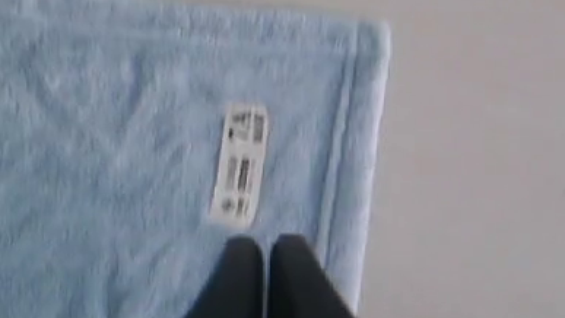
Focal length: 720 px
- Width across the small white tag, please. I need it in cm. A rough figure will do. Leave out the unit.
= 2
- What is the longest dimension of the small white tag? I need it in cm. A rough figure will do. Leave out the unit.
= 6
- Say the depth of the towel. I need it in cm. A rough figure will do. Leave out the unit.
= 33
